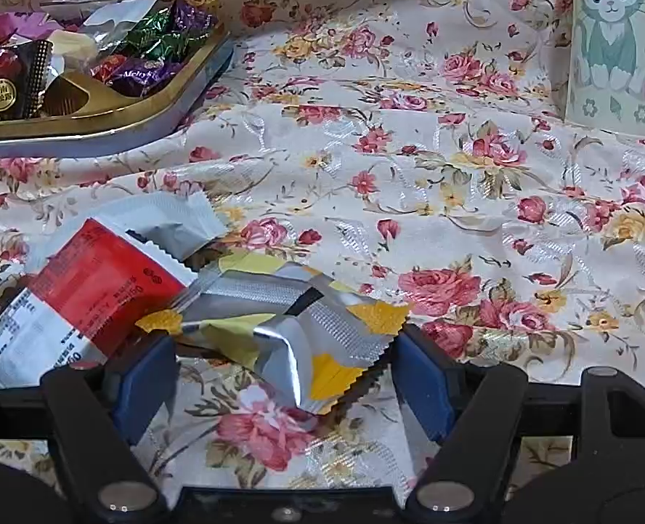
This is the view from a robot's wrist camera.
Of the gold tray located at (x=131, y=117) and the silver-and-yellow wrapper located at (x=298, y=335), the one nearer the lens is the silver-and-yellow wrapper.
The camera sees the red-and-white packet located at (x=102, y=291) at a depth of 0.165 metres.
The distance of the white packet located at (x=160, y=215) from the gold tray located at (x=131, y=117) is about 0.086 metres.
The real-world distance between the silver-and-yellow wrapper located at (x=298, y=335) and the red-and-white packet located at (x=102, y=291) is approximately 0.068 metres.
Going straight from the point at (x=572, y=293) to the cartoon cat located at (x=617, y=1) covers 0.181 metres.
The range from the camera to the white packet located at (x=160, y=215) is 0.196 metres.
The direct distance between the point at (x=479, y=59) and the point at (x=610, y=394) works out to 0.329 metres.
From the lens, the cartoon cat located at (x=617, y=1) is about 0.243 metres away.
